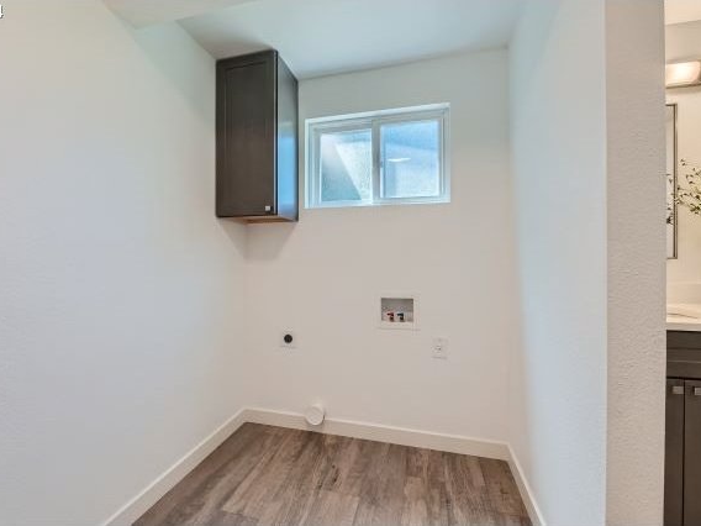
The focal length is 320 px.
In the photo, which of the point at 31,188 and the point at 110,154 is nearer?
the point at 31,188

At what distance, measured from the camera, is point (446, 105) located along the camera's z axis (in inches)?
81.3

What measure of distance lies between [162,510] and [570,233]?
6.86 ft

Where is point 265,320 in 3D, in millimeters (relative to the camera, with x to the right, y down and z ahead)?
(-627, 423, 2323)

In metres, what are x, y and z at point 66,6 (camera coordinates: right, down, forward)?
(-1.08, -0.97, 1.17)

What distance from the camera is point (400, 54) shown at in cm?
200

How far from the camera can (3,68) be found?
998 millimetres

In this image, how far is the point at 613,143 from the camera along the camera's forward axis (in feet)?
2.66

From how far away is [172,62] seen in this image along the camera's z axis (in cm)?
170

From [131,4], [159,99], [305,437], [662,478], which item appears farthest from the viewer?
[305,437]

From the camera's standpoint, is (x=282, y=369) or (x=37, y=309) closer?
(x=37, y=309)

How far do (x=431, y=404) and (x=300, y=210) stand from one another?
1.56 m

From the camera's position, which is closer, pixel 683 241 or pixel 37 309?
pixel 37 309

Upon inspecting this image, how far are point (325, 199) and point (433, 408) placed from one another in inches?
62.3

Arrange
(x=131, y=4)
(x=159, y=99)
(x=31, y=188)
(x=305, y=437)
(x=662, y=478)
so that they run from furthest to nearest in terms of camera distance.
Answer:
(x=305, y=437), (x=159, y=99), (x=131, y=4), (x=31, y=188), (x=662, y=478)

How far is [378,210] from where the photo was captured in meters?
2.12

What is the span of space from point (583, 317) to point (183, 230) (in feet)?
6.10

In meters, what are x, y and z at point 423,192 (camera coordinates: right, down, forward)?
(0.49, -0.48, 2.15)

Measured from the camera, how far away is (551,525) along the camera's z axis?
1245 mm

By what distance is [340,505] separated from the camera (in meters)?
1.53

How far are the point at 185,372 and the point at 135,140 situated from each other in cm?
124

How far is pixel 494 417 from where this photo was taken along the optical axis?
1947 mm

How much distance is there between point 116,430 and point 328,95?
2262 mm
